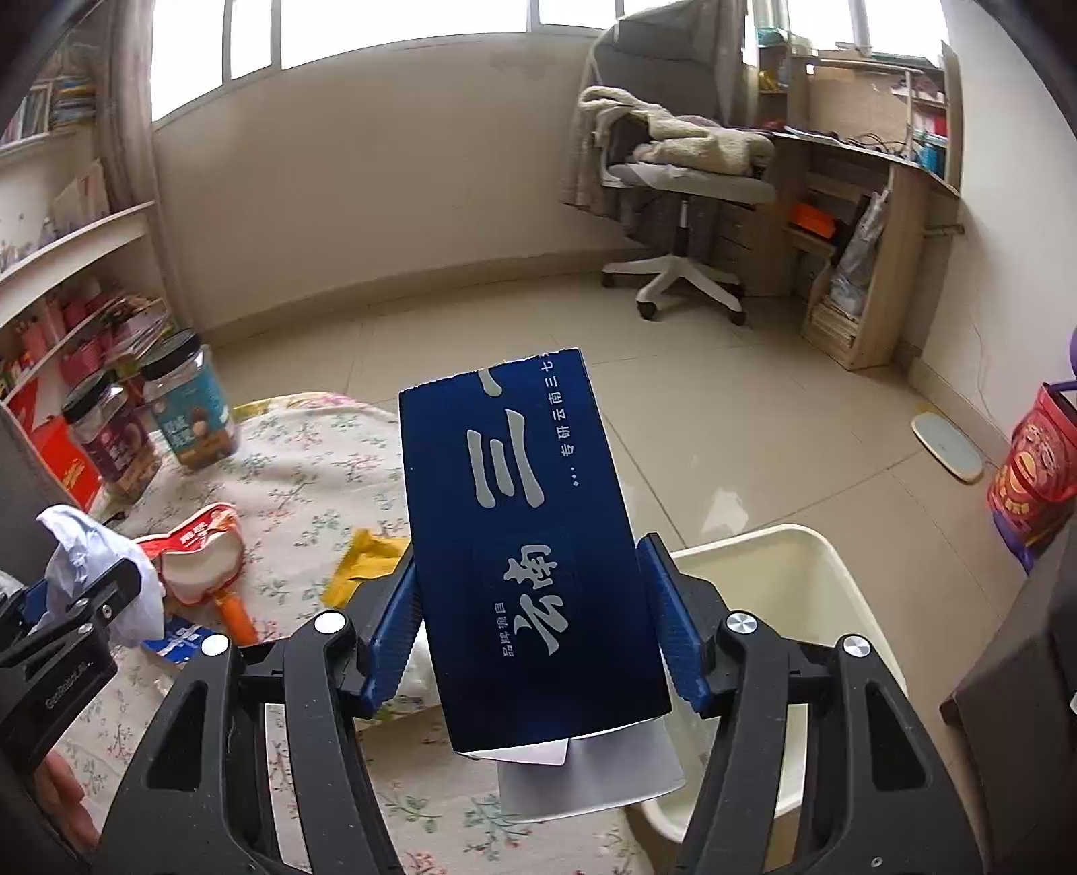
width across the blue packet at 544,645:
5.4 centimetres.
